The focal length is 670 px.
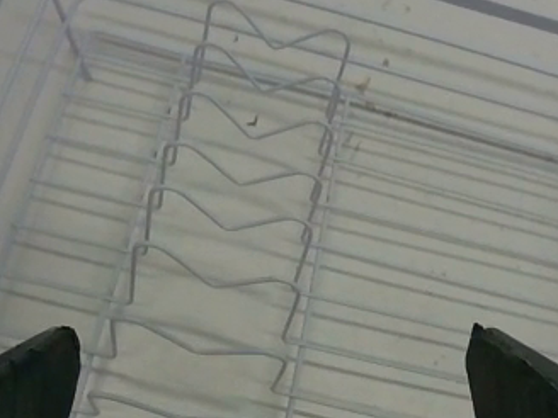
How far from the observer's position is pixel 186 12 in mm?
484

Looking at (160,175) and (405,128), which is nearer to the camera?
(160,175)

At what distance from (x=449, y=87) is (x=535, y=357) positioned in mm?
393

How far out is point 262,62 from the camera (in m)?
0.471

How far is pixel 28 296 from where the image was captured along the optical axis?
383 mm

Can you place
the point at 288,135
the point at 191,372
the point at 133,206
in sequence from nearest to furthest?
the point at 191,372, the point at 133,206, the point at 288,135

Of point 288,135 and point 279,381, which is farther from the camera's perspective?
point 288,135

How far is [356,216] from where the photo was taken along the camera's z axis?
43.1 cm

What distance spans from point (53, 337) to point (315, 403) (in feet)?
0.866

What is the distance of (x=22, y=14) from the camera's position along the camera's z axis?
0.463m

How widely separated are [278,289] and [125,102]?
0.524 ft

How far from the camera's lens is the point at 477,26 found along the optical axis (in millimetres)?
511

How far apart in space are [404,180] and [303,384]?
0.154 metres

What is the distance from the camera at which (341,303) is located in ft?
1.324

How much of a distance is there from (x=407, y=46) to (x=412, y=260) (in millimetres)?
168

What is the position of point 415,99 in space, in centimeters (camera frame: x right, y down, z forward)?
(9.7, -7.7, 47.4)

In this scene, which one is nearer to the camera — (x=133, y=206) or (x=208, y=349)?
(x=208, y=349)

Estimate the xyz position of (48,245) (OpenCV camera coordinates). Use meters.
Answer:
(-0.136, 0.022, 0.397)

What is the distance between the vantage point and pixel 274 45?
1.558 feet

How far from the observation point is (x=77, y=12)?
0.468 meters

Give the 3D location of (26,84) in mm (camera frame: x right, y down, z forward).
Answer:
(-163, -80, 441)

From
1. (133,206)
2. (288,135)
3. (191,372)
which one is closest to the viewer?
(191,372)

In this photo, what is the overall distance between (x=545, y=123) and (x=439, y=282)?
0.512ft
